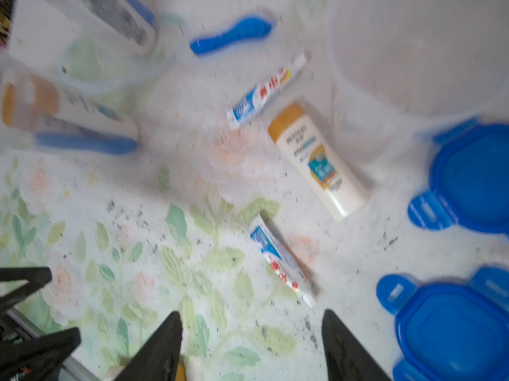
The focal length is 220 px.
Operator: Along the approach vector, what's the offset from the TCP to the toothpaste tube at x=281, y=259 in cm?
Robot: around 11.9 cm
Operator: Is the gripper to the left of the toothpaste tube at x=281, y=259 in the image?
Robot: yes
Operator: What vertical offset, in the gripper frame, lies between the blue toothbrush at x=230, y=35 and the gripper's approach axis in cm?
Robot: up 13.1 cm
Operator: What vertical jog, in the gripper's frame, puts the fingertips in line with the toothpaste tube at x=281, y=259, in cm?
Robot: down 7.6 cm
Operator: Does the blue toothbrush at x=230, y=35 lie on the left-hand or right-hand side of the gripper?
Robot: left
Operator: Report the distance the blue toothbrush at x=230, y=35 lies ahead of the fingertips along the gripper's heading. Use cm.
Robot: around 25.2 cm
